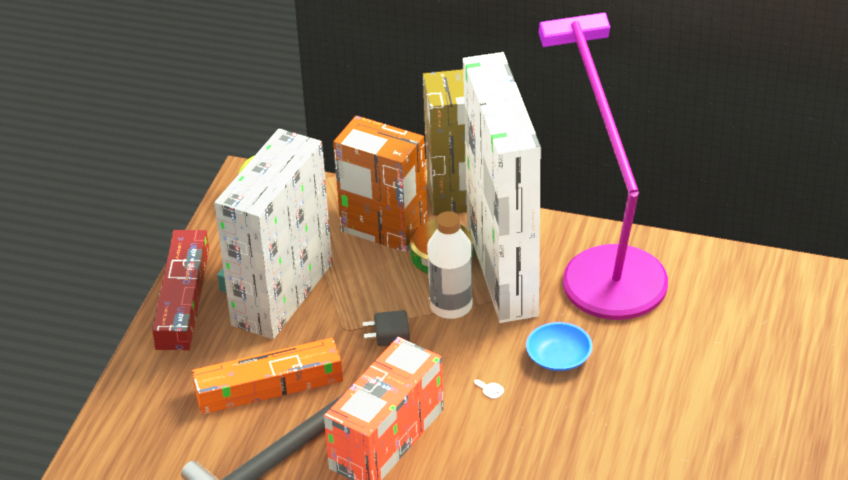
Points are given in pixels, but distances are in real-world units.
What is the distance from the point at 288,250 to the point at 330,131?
717 mm

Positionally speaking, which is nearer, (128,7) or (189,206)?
(189,206)

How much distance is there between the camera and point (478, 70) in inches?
100.19

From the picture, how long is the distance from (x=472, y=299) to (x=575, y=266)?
0.146 m

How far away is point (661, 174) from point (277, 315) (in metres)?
0.792

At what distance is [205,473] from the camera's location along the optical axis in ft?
7.879

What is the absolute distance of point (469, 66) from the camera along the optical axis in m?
2.552

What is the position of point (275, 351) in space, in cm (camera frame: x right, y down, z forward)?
(-18.9, 14.2, 253.5)

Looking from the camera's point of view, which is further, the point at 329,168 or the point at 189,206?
the point at 189,206

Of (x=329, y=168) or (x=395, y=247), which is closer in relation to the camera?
(x=395, y=247)

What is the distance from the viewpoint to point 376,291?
104.97 inches

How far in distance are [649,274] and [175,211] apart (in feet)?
4.555

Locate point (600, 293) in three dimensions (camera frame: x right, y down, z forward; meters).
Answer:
(0.232, 0.070, 2.625)

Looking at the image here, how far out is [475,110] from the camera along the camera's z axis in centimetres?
253.5

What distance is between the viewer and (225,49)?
13.717 ft

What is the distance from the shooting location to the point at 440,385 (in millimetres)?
2467

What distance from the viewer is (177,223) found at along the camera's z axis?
377.2 centimetres
